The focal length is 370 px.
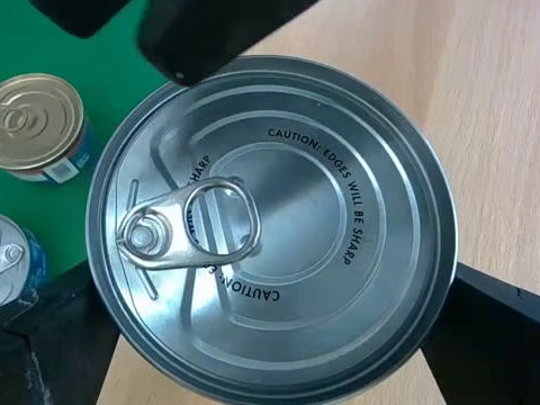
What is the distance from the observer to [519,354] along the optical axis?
0.225ft

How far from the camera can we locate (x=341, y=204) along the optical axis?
0.298 ft

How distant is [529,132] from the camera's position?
0.184 m

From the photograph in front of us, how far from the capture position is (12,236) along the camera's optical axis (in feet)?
0.811

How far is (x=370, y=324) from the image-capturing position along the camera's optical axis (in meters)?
0.084

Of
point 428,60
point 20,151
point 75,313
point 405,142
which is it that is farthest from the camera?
point 20,151

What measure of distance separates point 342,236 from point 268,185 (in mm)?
22

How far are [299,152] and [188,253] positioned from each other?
0.037m

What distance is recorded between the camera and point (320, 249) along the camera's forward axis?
3.48 inches

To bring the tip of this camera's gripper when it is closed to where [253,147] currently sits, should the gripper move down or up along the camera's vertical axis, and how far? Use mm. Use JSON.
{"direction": "up", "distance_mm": 33}

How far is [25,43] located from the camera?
1.108 ft

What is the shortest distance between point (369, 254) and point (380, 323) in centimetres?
1.5

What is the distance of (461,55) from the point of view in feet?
0.646

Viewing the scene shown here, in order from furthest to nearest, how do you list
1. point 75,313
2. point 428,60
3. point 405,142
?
point 428,60
point 405,142
point 75,313

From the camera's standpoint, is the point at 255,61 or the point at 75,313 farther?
the point at 255,61

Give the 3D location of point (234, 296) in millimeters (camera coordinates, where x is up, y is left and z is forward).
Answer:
(-22, 8, 84)

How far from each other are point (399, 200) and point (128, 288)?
67 mm

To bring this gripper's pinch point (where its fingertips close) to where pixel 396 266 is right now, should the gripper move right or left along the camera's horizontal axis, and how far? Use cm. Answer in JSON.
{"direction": "right", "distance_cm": 2.9}

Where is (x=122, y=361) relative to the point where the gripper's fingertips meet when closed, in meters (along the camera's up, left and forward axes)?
(-0.042, 0.057, 0.026)

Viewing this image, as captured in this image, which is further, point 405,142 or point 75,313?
point 405,142

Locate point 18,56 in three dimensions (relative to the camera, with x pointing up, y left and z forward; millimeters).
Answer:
(142, 244, 331)

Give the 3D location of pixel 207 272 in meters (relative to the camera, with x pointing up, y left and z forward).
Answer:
(-0.016, 0.015, 0.084)

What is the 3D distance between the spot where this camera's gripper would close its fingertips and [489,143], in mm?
132

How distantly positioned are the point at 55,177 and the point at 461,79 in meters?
0.286

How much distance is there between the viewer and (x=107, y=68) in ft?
1.110

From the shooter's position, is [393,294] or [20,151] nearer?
[393,294]
